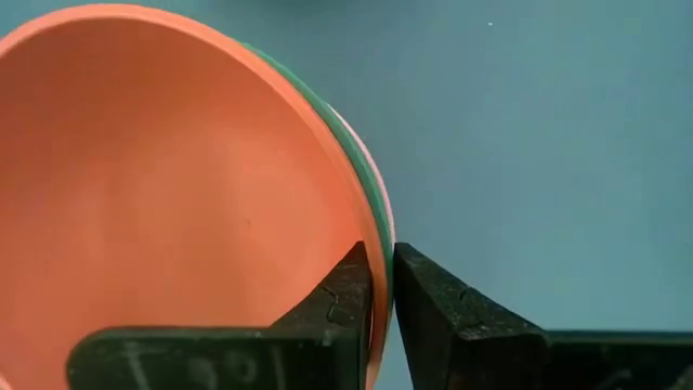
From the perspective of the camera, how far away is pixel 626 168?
177mm

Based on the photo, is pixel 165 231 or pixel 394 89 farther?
pixel 394 89

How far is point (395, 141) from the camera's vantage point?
0.622 ft

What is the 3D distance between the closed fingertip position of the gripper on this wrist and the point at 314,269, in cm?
3.3

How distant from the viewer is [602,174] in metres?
0.179

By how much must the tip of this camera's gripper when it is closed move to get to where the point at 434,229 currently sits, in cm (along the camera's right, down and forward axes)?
(3.7, -0.1, 8.0)

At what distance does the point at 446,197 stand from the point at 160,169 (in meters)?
0.136

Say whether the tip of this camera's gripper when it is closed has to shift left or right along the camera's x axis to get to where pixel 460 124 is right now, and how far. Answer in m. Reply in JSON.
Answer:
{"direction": "right", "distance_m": 0.050}

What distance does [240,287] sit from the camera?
14.0 cm

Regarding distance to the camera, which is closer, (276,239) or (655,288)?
(276,239)

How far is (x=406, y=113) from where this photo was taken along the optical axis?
18.8cm

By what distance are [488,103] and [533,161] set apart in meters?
0.038

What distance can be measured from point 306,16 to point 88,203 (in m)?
0.141

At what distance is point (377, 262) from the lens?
8.5cm

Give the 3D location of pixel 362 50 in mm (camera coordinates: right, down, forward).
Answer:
(9, -79, 190)

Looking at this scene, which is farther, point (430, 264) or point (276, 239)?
point (276, 239)

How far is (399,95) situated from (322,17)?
0.061 meters

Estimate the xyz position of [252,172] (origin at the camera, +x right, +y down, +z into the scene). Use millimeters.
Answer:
(-35, -9, 132)

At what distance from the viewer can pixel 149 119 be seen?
127 millimetres

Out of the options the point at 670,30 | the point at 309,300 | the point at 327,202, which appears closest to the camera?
the point at 309,300

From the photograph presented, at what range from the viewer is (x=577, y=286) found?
0.182m

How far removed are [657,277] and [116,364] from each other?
233 millimetres

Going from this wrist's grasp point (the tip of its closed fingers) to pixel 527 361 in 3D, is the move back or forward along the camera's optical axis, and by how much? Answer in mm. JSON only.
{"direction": "back", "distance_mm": 69}

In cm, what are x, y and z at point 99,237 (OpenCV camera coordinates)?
(-9.8, 1.6, 13.9)

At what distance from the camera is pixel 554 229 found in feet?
0.598

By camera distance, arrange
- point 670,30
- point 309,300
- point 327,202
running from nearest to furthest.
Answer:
point 309,300, point 327,202, point 670,30

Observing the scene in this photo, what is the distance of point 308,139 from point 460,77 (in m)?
0.109
